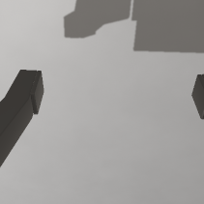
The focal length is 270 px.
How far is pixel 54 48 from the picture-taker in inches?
7.12

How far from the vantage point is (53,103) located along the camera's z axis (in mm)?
216

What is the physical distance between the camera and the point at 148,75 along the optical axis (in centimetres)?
19.5

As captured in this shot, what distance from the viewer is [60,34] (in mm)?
173

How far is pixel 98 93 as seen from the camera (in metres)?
0.208

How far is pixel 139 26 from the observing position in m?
0.168
